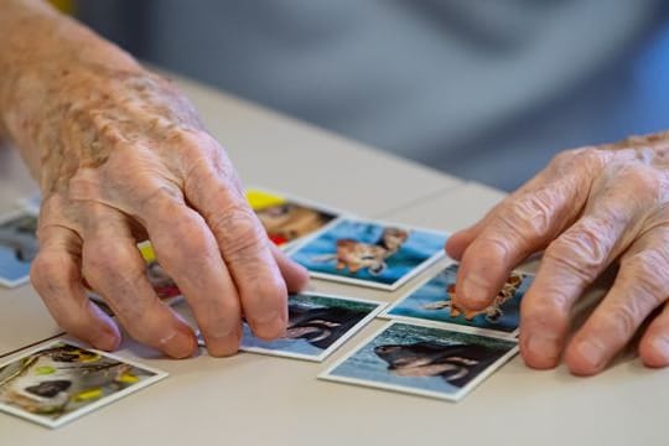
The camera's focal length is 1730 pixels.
[request] distance from camera to the point at (110,192) in mm? Format: JSON
[reply] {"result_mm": 748}
[request] Estimate the true distance between the picture card near (423,362) and the point at (332,321). Report lengths in mm. Format: JSON
[reply] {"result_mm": 58}
[request] Work out how far the picture card near (423,362) is from the camera's viewpoint. Report lengths in mm. Format: JSON
[reply] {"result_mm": 707}
[request] For this image, determine the depth of the point at (592,202). Report lengths in mm. Format: JSON
[reply] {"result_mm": 746}
[request] Let me check the distance from the point at (96,186) to the point at (110,192). Report lengths in mm. Format: JSON
[reply] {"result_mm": 12}
